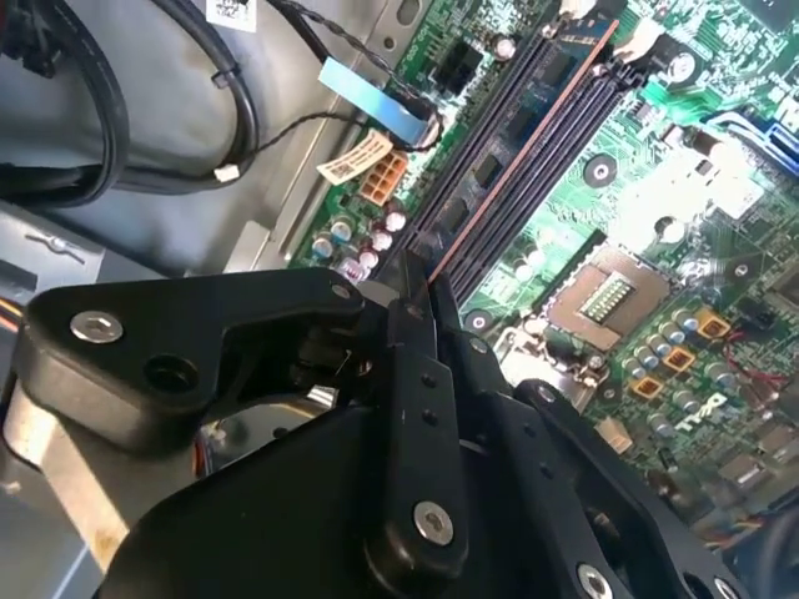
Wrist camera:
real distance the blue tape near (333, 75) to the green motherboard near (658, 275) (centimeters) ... 14
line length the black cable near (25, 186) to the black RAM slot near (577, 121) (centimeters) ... 19
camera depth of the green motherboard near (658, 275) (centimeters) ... 20
